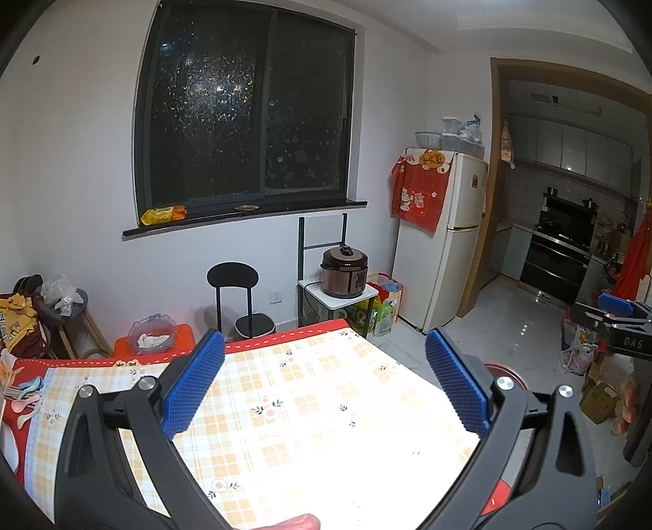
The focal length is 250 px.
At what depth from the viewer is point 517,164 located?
262.9cm

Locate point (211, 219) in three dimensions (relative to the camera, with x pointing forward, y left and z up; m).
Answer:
(1.237, 0.618, 0.226)

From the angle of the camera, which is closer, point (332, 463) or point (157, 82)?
point (332, 463)

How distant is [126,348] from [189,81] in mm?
1516

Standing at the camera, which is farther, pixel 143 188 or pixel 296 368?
pixel 143 188

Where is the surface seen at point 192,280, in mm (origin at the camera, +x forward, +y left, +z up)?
(1280, 756, -108)

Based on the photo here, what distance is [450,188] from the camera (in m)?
1.437

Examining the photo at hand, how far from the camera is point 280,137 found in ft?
4.703

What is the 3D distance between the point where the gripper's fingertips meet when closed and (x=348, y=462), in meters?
0.419

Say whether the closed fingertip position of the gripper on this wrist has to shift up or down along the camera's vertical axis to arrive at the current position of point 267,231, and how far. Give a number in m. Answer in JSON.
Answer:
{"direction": "up", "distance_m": 0.215}

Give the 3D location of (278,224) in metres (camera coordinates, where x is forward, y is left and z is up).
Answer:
(1.489, 0.286, 0.227)

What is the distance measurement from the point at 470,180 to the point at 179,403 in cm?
178.8

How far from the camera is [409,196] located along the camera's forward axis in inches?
68.00

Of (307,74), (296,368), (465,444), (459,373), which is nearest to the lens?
(459,373)

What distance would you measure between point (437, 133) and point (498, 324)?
1785 millimetres

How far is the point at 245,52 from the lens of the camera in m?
1.045

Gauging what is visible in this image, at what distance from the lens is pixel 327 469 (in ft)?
1.143

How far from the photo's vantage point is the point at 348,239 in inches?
72.44

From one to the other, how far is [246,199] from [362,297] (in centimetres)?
92.7

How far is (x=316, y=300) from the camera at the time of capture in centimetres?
151.9

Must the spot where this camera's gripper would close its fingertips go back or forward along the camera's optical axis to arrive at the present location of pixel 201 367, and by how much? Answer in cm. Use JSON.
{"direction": "back", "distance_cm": 4.5}

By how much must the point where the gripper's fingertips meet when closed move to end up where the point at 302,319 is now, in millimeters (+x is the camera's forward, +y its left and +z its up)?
(1706, 180, -393)

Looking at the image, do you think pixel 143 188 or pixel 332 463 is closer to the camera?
pixel 332 463

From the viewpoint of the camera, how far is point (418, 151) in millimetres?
1575

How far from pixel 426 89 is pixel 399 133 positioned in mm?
629

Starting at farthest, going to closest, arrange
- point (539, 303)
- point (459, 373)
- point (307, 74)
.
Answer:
point (539, 303)
point (307, 74)
point (459, 373)

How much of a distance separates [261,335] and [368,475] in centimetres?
113.4
